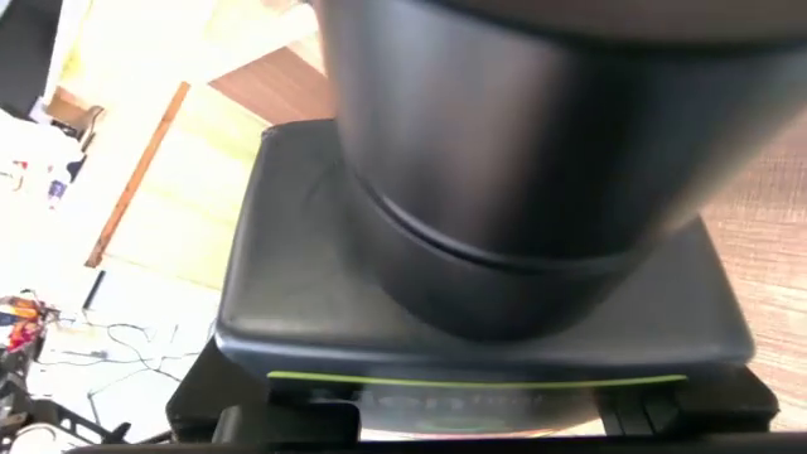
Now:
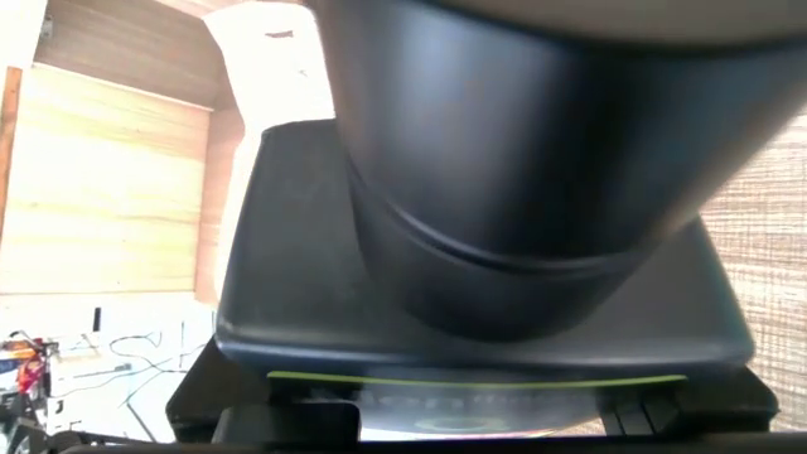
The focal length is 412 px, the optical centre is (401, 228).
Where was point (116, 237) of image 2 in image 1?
[203, 234]
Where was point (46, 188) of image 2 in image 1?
[167, 179]
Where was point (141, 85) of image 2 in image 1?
[265, 117]
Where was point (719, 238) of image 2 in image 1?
hidden
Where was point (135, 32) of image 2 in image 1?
[275, 75]
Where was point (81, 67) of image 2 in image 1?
[227, 93]
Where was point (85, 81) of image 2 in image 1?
[225, 103]
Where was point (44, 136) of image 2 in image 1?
[181, 138]
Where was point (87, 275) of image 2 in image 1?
[170, 260]
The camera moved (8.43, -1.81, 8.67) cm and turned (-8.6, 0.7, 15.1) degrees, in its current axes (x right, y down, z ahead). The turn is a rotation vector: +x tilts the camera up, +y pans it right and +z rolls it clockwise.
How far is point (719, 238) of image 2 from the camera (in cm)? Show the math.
Match in image 1: hidden, so can't triangulate
Depth ≈ 21.4 cm
